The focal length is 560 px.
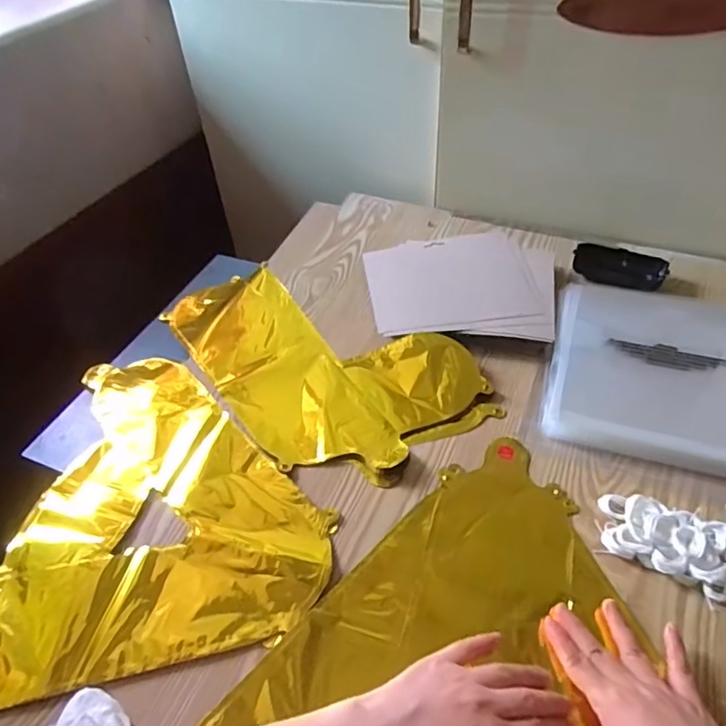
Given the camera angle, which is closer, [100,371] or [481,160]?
[100,371]

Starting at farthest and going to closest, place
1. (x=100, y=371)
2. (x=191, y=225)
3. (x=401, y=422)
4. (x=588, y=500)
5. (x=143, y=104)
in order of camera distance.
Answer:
(x=191, y=225) → (x=143, y=104) → (x=100, y=371) → (x=401, y=422) → (x=588, y=500)

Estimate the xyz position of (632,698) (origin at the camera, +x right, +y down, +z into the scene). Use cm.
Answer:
(17.9, 22.3, 36.9)

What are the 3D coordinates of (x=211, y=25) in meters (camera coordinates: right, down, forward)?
(-0.266, -0.589, 0.986)

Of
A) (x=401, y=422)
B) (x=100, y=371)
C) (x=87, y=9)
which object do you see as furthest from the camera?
(x=87, y=9)

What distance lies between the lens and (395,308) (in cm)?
68.7

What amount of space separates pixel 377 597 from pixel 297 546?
8.4cm

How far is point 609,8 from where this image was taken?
2.101 feet

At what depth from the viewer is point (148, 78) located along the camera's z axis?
111.1cm

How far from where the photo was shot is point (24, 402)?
0.99 m

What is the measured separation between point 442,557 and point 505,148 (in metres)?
0.61

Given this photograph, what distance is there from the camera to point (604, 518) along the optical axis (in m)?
0.50

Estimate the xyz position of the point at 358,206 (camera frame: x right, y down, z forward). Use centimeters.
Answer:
(-0.9, -24.6, 88.7)

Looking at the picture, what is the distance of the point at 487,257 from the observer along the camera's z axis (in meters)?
0.75

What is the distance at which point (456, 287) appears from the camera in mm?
708

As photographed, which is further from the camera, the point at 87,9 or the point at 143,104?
the point at 143,104

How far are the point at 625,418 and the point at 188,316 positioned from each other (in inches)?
21.42

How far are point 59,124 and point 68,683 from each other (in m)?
0.92

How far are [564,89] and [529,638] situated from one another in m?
0.70

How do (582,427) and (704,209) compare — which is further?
(704,209)

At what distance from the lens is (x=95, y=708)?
0.40 metres

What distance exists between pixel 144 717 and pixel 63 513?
0.22 m

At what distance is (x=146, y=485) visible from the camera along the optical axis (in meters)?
0.55
